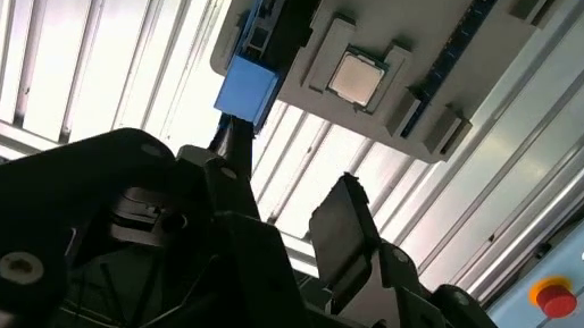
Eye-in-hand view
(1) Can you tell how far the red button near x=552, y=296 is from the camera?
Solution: Close to 391 mm.
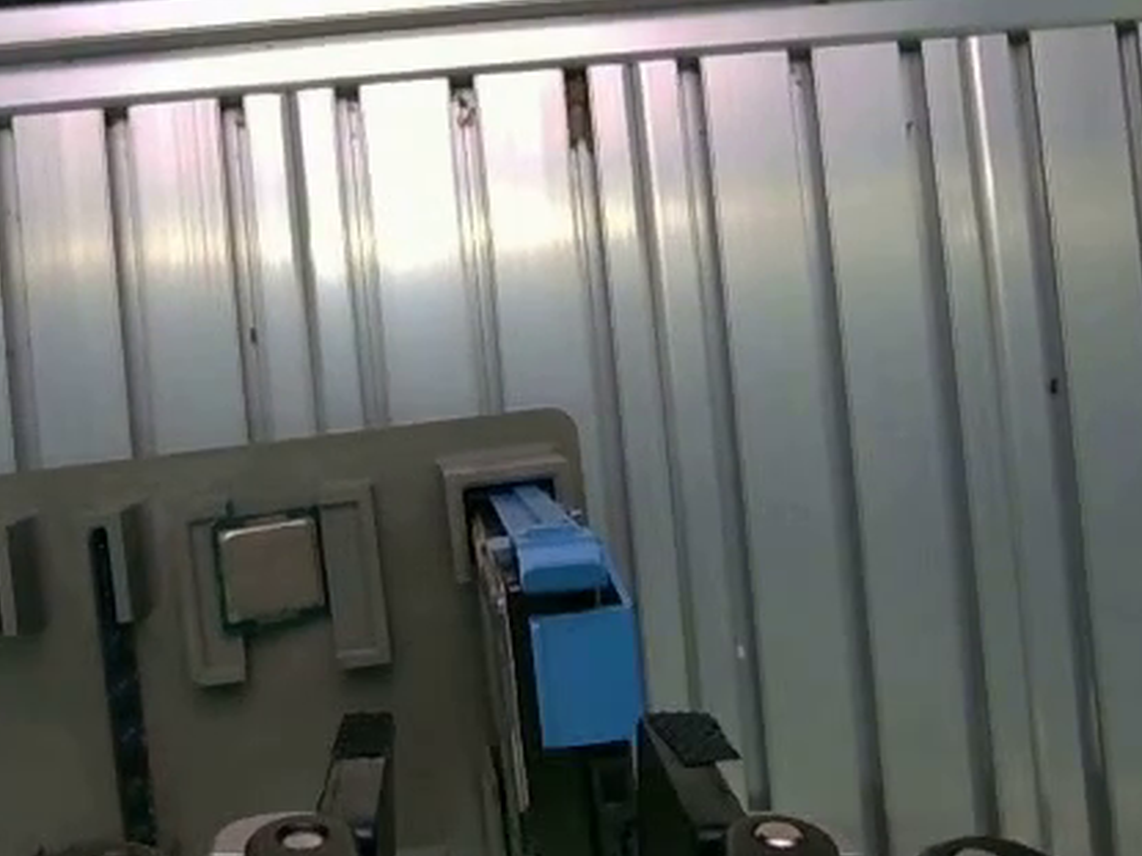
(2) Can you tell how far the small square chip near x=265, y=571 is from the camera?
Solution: Close to 355 mm.
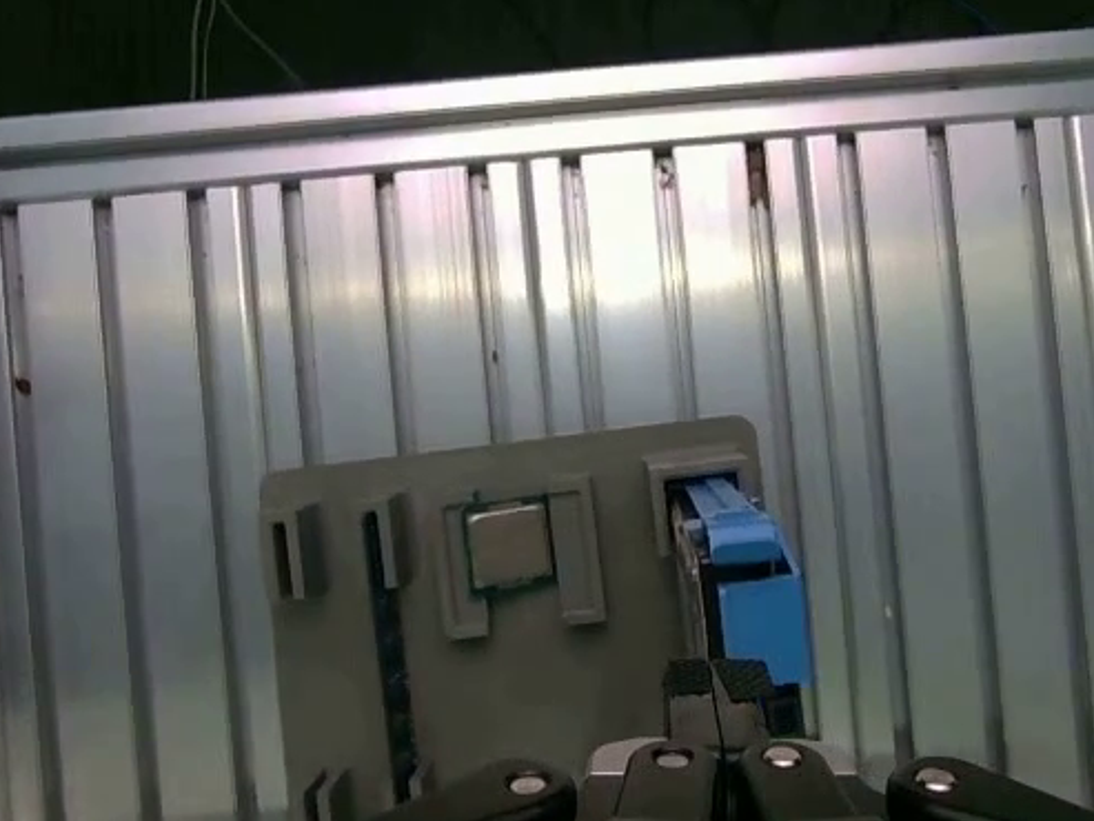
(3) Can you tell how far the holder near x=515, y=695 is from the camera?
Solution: Close to 363 mm.
